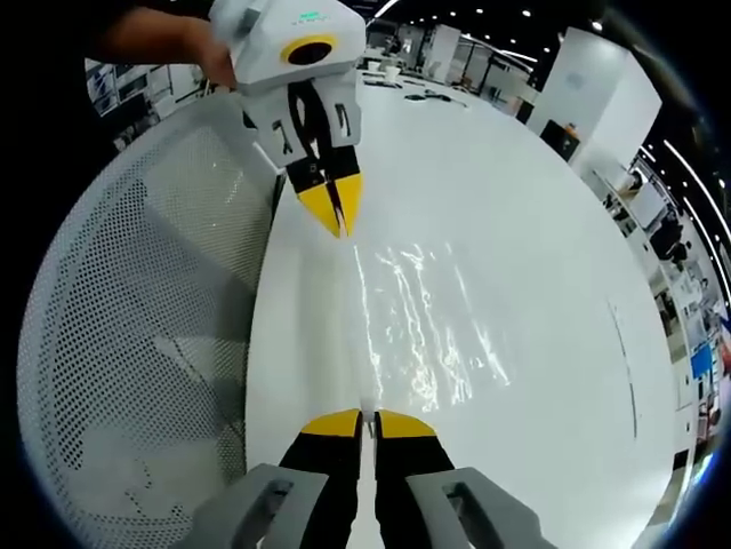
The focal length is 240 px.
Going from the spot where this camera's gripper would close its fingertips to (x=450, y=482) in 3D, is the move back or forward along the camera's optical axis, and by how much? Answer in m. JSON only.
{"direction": "back", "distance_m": 0.080}

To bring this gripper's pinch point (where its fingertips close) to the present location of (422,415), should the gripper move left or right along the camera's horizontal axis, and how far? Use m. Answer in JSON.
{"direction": "right", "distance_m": 0.033}

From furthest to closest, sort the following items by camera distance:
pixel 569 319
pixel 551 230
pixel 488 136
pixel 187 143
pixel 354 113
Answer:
pixel 488 136 → pixel 551 230 → pixel 569 319 → pixel 187 143 → pixel 354 113

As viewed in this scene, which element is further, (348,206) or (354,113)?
(348,206)

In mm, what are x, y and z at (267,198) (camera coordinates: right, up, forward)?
(-128, 123, 274)

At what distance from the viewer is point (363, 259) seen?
23.9 centimetres

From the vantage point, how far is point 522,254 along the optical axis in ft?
0.949

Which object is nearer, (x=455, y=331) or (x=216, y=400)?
(x=216, y=400)

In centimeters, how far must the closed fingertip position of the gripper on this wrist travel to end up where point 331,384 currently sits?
6.3

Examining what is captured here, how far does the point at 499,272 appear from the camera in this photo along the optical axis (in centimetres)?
26.2

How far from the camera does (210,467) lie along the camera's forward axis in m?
0.110

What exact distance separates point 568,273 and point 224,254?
48.3 cm

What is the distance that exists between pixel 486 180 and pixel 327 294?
37.9cm

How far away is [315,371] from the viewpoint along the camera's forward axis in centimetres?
17.8

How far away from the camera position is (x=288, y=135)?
0.421ft

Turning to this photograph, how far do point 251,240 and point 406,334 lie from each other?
0.191 metres

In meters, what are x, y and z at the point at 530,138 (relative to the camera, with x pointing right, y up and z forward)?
(0.795, 0.753, 0.780)

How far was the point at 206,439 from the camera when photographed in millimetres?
120

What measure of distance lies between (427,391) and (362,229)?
0.586ft

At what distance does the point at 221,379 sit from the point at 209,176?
0.198m

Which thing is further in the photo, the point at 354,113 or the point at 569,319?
the point at 569,319

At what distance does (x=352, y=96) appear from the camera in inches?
4.88

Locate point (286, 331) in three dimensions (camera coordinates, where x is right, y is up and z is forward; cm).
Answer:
(-6.7, -3.1, 19.0)

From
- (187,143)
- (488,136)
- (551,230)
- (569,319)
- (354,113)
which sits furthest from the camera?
(488,136)

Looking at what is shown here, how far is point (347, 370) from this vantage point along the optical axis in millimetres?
183

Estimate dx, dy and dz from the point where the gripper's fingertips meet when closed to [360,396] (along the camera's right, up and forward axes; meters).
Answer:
(-0.016, -0.023, 0.046)
